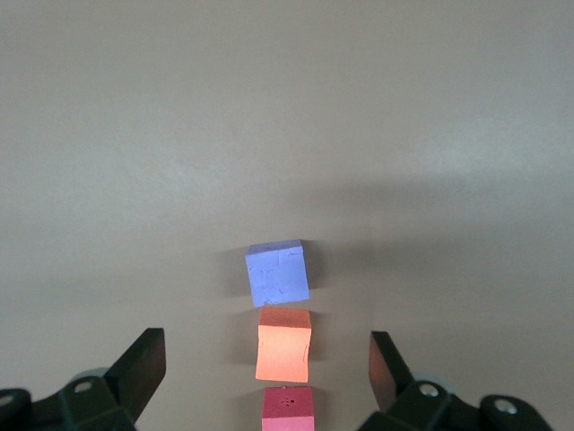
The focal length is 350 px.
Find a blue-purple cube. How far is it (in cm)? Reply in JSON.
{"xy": [275, 264], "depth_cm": 37.2}
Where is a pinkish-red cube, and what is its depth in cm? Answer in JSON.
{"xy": [288, 404], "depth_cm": 41.5}
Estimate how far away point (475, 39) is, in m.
0.411
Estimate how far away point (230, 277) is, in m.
0.435
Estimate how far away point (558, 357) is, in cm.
44.9
